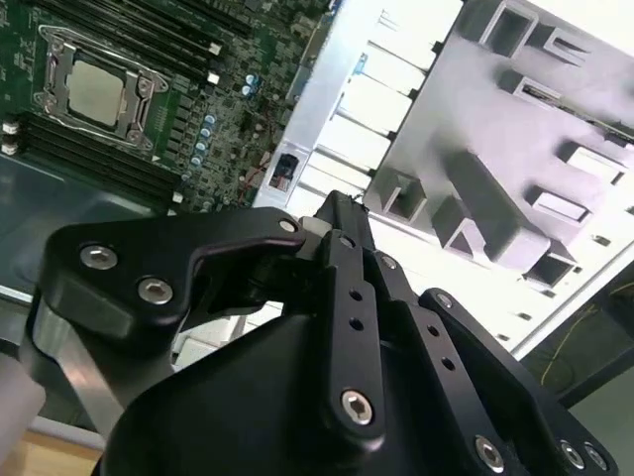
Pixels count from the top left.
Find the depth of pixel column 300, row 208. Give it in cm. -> 39.8 centimetres
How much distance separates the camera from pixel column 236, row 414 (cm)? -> 6.1 centimetres
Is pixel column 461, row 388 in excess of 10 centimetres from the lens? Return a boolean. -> false
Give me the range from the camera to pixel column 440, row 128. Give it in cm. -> 34.3 centimetres
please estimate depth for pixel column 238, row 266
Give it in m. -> 0.104 metres
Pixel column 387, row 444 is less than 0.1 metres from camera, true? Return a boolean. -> true
